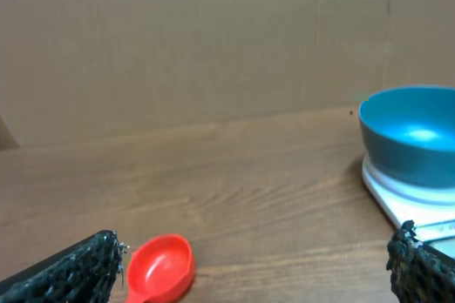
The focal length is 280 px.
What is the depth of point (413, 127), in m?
0.40
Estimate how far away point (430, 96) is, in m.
0.39
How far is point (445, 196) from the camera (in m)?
0.31
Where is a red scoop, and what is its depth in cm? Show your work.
Location: (159, 267)
Edges: (128, 268), (194, 268)
Span in the image = 194 - 128 = 66 px
True span: about 6.5 cm
Depth = focal length * true span / span in the image = 280 * 6.5 / 66 = 27.6 cm
